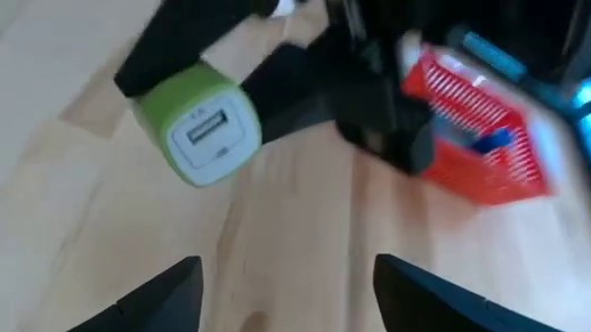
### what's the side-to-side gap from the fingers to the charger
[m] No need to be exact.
left: 0.03 metres

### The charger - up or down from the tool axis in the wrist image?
up

